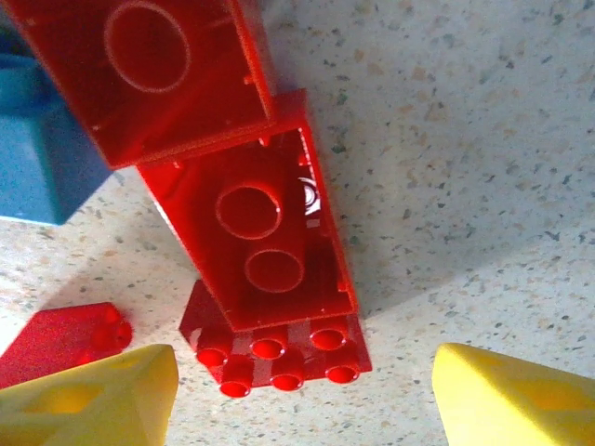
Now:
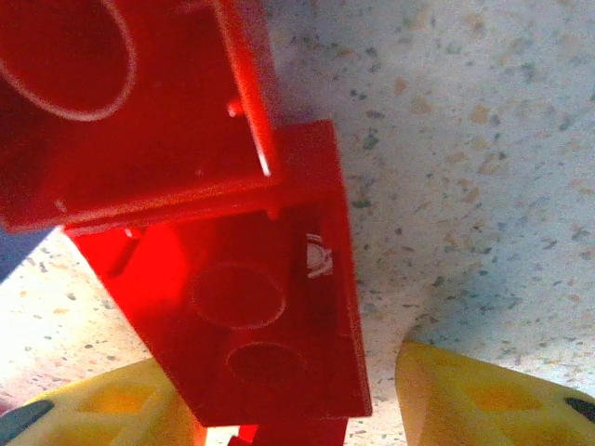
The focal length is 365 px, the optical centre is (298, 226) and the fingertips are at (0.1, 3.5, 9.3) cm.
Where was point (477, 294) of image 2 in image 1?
[439, 224]
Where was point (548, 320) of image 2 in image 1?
[500, 247]
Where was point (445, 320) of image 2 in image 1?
[417, 250]
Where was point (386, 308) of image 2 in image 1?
[367, 240]
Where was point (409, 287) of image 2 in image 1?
[383, 220]
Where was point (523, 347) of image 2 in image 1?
[485, 275]
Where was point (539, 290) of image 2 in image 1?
[488, 219]
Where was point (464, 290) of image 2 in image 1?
[428, 221]
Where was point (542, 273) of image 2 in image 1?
[488, 204]
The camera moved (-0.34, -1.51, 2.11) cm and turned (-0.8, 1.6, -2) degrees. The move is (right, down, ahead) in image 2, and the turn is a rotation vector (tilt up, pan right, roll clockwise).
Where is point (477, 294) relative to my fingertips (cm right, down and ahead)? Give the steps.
Match in image 1: (439, 224)
Lens distortion: small
With the camera's turn undone = (439, 224) rotated by (0.8, -1.6, 2) degrees = (427, 224)
Disparity in y = 224 - 294 = -70 px
Pixels from centre = 224 - 226 = -2 px
Depth = (focal length * move down - pixels from centre * move ahead) / disparity = (365 * (-1.51) - (-2) * 2.11) / (-70) = (-551.15 - (-4.22)) / (-70) = -546.93 / (-70) = 7.8 cm
Right of the camera = (x - centre x) * depth / focal length = (477 - 298) * 7.8 / 365 = 3.8 cm
Down from the camera = (y - centre y) * depth / focal length = (294 - 226) * 7.8 / 365 = 1.5 cm
Offset = (right, down, depth) - fingertips = (3.8, 1.5, 7.8) - (0.1, 3.5, 9.3) = (3.7, -2.0, -1.5) cm
Would closing now pinch that exact spot? no
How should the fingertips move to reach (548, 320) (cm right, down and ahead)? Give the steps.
Match in image 1: (500, 247)
Lens distortion: small
With the camera's turn undone = (500, 247) rotated by (0.8, -1.6, 2) degrees = (486, 248)
Disparity in y = 248 - 320 = -72 px
Pixels from centre = 248 - 226 = 22 px
Depth = (focal length * move down - pixels from centre * move ahead) / disparity = (365 * (-1.51) - 22 * 2.11) / (-72) = (-551.15 - 46.42) / (-72) = -597.57 / (-72) = 8.3 cm
Right of the camera = (x - centre x) * depth / focal length = (548 - 298) * 8.3 / 365 = 5.7 cm
Down from the camera = (y - centre y) * depth / focal length = (320 - 226) * 8.3 / 365 = 2.1 cm
Offset = (right, down, depth) - fingertips = (5.7, 2.1, 8.3) - (0.1, 3.5, 9.3) = (5.6, -1.4, -1.0) cm
Would closing now pinch that exact spot? no
